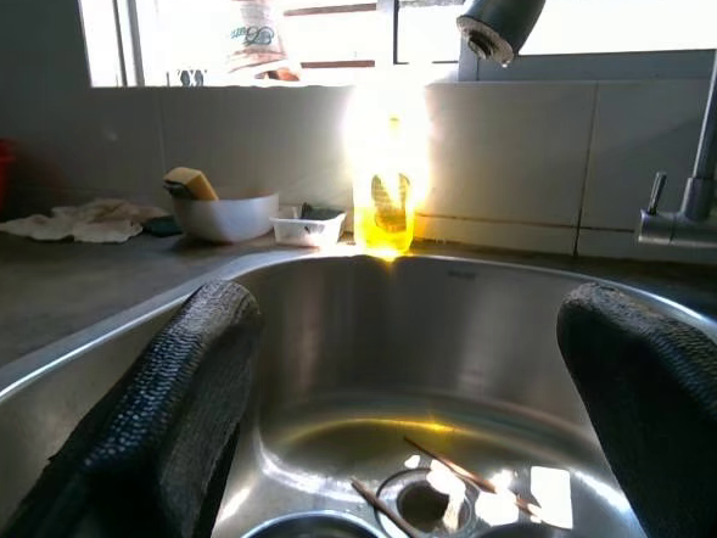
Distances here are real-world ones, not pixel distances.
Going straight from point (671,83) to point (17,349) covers 61.8 cm.
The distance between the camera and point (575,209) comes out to 55.4 cm.
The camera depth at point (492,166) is 57.5 cm.
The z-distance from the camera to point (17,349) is 33.3 cm.
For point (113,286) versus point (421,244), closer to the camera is point (113,286).
